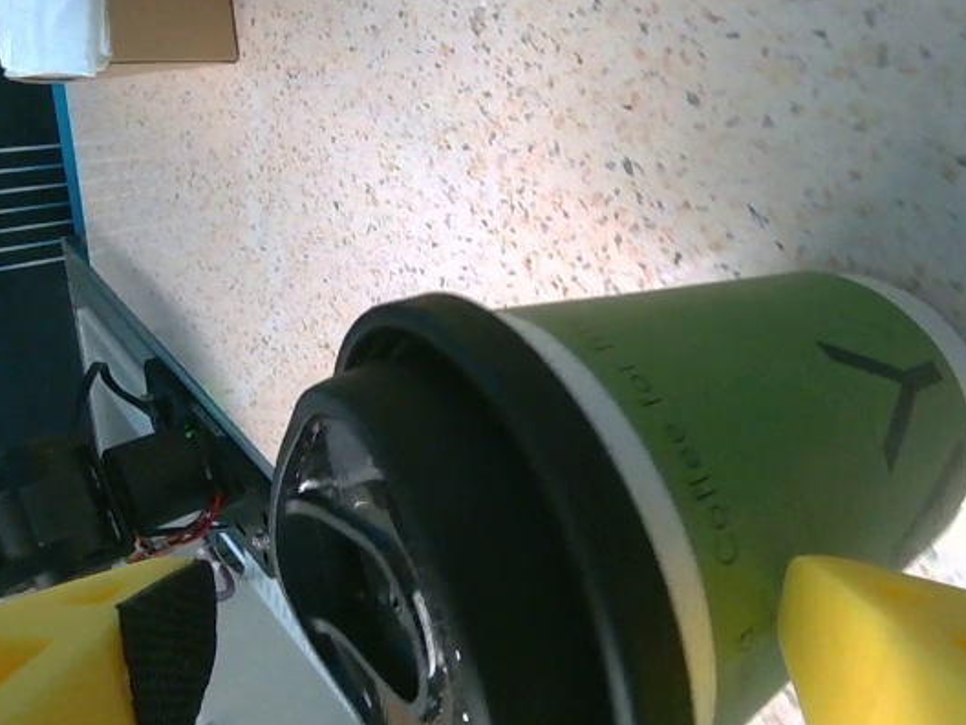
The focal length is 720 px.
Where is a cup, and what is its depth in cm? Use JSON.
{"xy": [544, 509], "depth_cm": 8.3}
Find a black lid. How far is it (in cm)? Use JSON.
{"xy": [471, 575], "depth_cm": 7.8}
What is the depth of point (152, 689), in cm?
7.9
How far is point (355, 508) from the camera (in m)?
0.096
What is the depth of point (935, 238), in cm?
15.1
